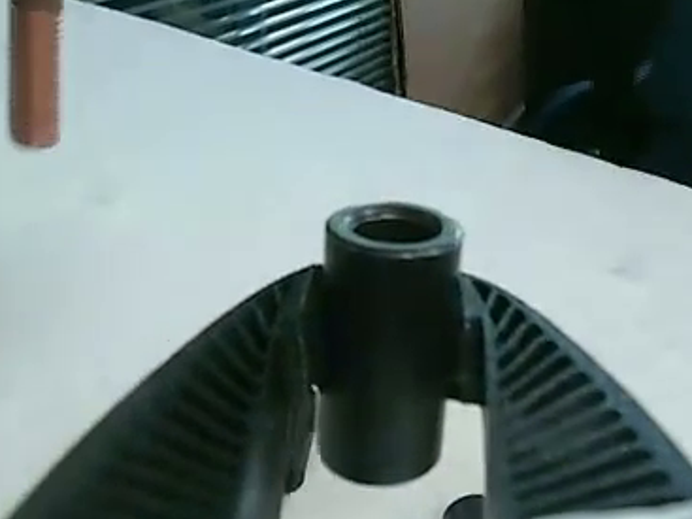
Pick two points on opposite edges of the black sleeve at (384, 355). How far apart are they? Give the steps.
Actual size ~ 4.1 cm
Edges: (384, 202), (384, 485)
Size in pixels = 485 - 202 = 283 px
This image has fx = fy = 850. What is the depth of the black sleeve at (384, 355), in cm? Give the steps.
Depth = focal length * actual size / size in pixels = 850 * 4.1 / 283 = 12.3 cm
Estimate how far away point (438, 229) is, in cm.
12.7
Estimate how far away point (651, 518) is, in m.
0.080
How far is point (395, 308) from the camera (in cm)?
11.6
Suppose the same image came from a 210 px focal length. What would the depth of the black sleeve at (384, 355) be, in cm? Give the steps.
Depth = focal length * actual size / size in pixels = 210 * 4.1 / 283 = 3.0 cm
